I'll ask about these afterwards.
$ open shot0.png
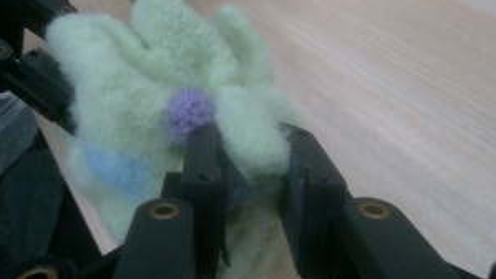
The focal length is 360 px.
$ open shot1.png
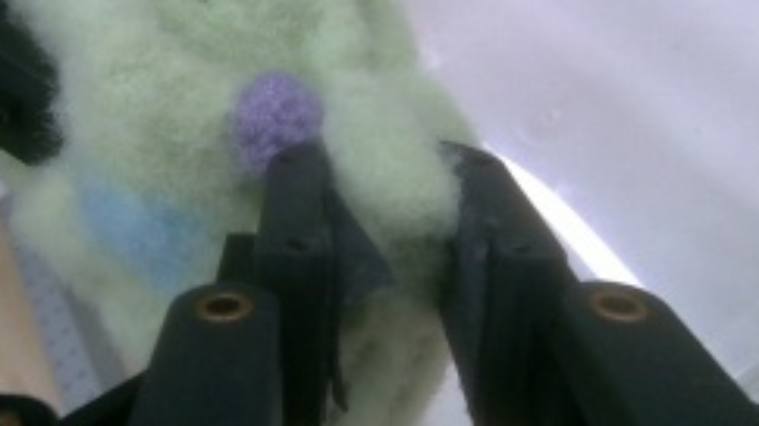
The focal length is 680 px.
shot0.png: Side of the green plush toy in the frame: left.
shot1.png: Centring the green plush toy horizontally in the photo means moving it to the right.
